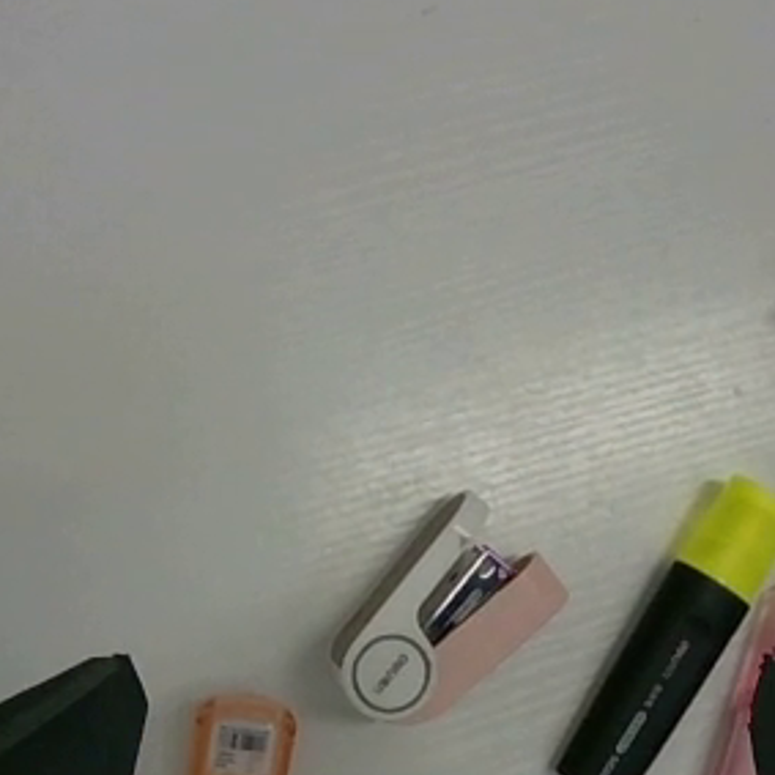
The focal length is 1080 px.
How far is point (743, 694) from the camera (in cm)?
33.1
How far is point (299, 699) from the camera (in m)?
0.302
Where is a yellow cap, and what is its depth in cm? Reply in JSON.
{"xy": [738, 535], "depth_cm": 31.8}
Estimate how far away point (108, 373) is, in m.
0.289
